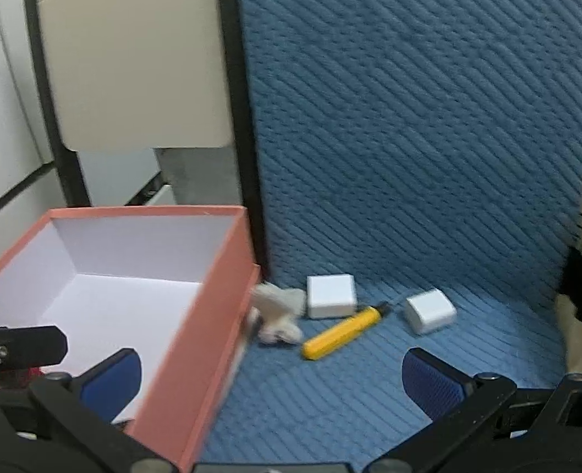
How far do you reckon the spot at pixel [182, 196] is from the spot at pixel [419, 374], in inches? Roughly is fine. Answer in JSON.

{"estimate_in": 40}

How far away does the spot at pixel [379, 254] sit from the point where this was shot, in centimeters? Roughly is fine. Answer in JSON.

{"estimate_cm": 46}

